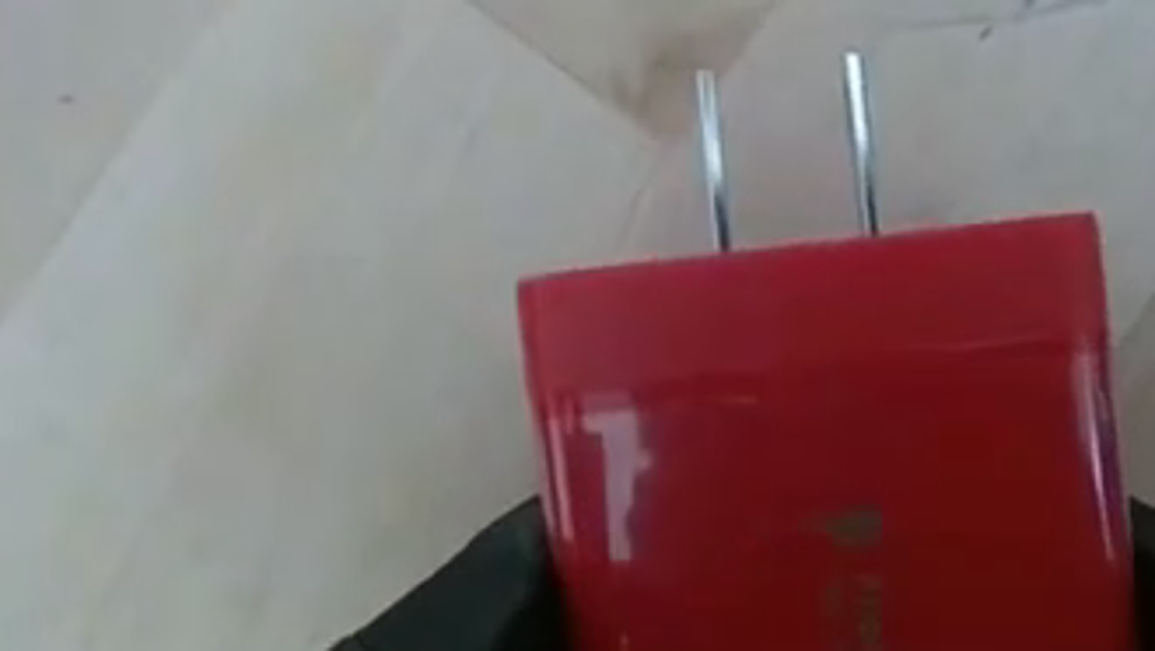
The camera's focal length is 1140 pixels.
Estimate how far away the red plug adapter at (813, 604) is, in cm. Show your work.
True span ~ 4.3 cm
Opposite edges: (572, 630), (1133, 571)
Span in pixels = sqrt((1133 - 572)**2 + (630 - 571)**2) = 564 px
Distance from the camera = focal length * true span / span in pixels = 1140 * 4.3 / 564 = 8.7 cm
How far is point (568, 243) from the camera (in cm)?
11.3
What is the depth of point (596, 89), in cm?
11.2
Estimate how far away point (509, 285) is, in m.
0.113
